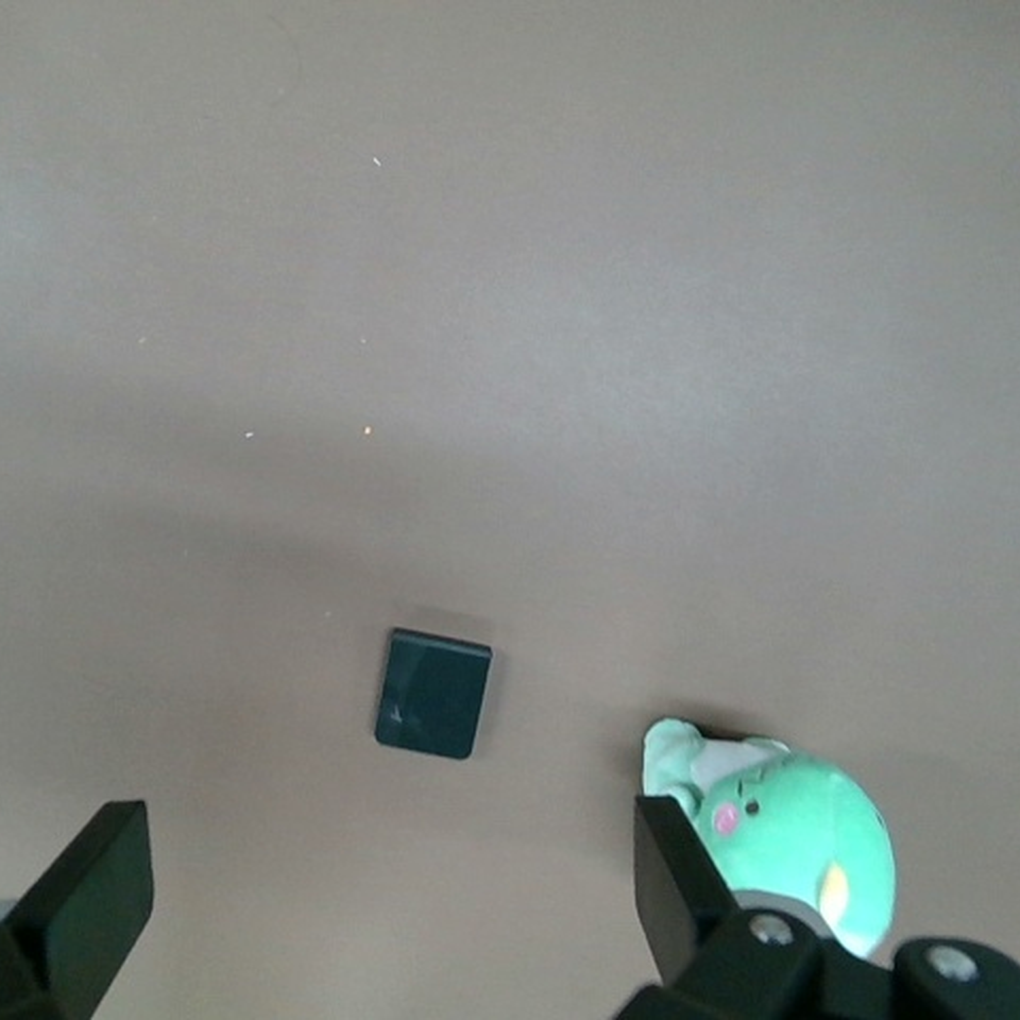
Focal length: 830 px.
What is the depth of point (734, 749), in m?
0.529
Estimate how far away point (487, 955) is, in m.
0.622
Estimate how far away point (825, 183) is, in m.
0.530
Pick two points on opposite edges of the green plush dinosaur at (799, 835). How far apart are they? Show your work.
True size ≈ 17.5 cm
Edges: (642, 754), (895, 885)
Apparent size = sqrt((895 - 642)^2 + (885 - 754)^2) = 285 px
